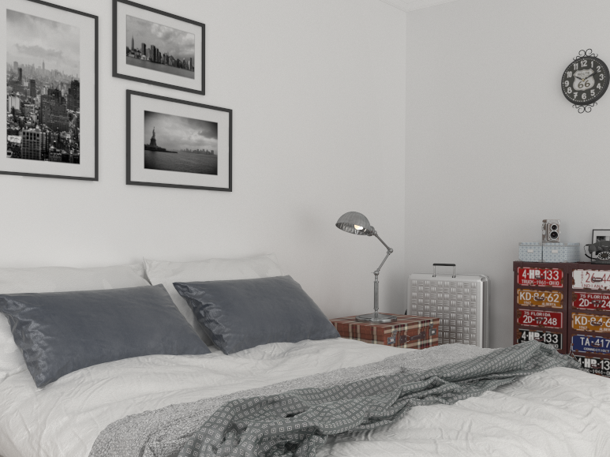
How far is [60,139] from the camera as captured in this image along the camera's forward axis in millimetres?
3387

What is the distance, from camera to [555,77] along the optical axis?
15.7ft

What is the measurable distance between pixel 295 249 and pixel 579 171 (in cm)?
199

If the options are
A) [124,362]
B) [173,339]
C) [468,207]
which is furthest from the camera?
[468,207]

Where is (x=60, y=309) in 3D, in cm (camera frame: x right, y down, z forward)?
(-96, 32, 280)

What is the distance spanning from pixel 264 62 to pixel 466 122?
1699mm

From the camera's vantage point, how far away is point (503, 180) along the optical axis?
5.03 meters

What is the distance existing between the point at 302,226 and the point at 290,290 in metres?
0.96

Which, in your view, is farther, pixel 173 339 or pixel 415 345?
pixel 415 345

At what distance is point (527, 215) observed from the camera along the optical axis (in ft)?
16.1

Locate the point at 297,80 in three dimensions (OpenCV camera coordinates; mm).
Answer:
(-50, -975, 4640)

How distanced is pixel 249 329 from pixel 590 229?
2.56 meters

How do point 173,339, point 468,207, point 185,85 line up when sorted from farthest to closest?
1. point 468,207
2. point 185,85
3. point 173,339

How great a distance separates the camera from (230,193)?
13.8ft

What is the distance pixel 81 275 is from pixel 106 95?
0.97m

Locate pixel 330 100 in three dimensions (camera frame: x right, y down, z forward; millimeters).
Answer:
(178, -890, 4897)

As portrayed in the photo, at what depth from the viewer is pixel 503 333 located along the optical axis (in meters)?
5.02

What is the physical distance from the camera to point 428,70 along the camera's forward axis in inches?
215

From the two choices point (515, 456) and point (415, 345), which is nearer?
point (515, 456)

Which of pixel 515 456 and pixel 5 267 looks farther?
pixel 5 267

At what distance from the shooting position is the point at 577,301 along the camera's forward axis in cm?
438

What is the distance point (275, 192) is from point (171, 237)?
858 millimetres

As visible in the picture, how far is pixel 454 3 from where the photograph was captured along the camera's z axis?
5.32 meters
